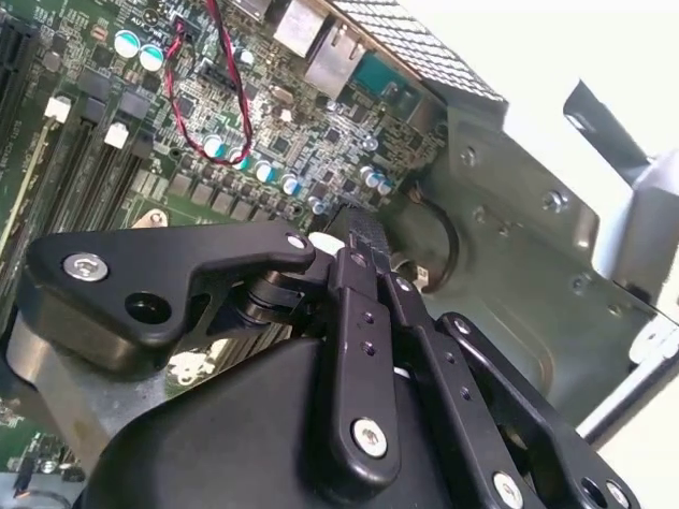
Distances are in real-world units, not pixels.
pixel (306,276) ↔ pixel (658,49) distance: 9.0 cm
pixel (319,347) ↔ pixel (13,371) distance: 5.5 cm
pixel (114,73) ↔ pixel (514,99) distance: 16.2 cm
